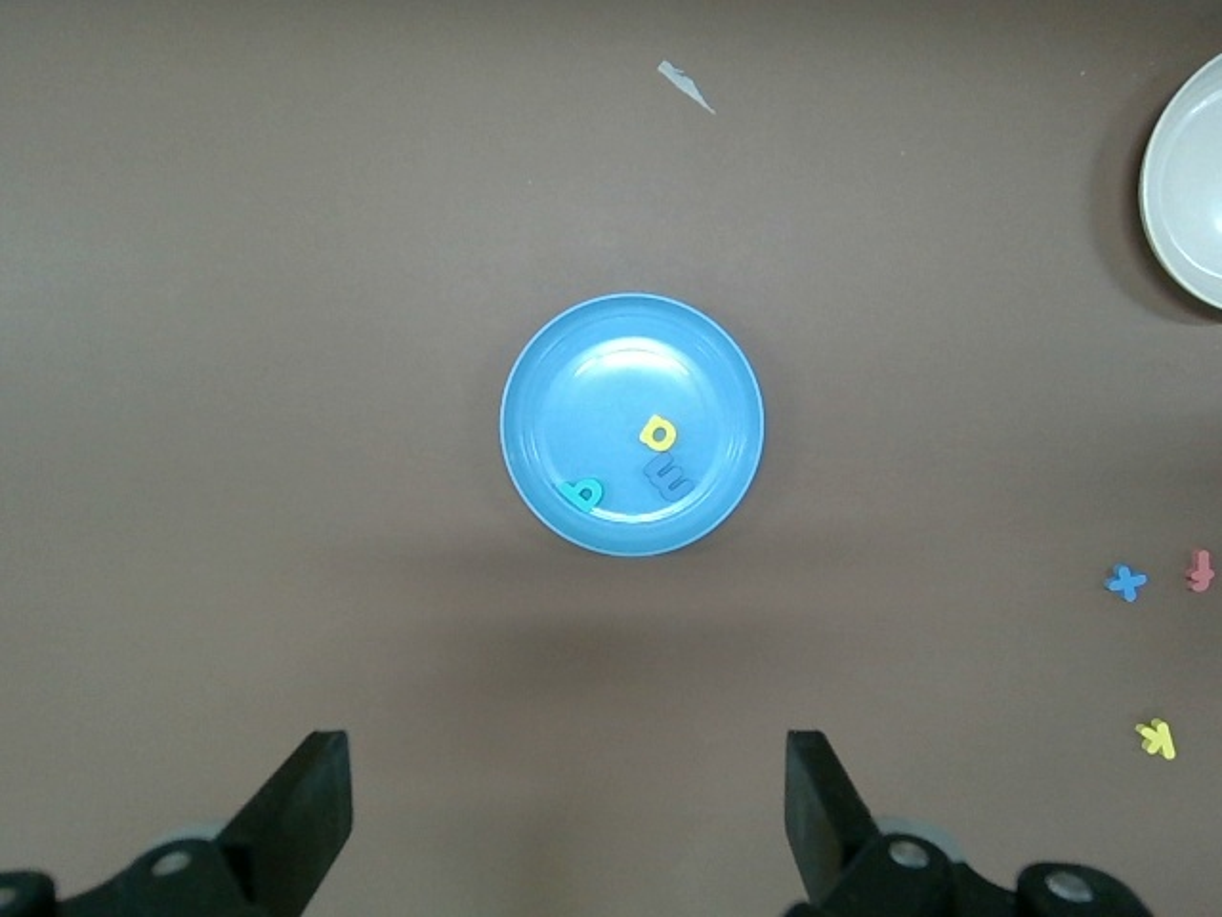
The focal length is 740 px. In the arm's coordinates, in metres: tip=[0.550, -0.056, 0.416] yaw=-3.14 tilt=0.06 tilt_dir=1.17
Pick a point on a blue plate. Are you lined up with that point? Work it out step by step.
Blue plate: at (634, 405)
Spot straight below the gripper: (617, 469)
Gap right in the picture ~ 0.015 m
Gap up in the picture ~ 0.049 m
Picture right, in the arm's axes = (cos(yaw), sin(yaw)) = (cos(-3.14), sin(-3.14)) = (-1.000, -0.002)
Picture up, in the arm's axes = (-sin(yaw), cos(yaw)) = (0.002, -1.000)
Move = gap right * picture right + gap up * picture up = 0.015 * (-1.000, -0.002) + 0.049 * (0.002, -1.000) = (-0.015, -0.049) m
Goal = tip + move = (0.550, -0.056) + (-0.015, -0.049) = (0.535, -0.105) m
Length of the move = sqrt((-0.015)**2 + (-0.049)**2) = 0.051 m
Lined up (within 0.02 m)? 0.051 >= 0.02, so no
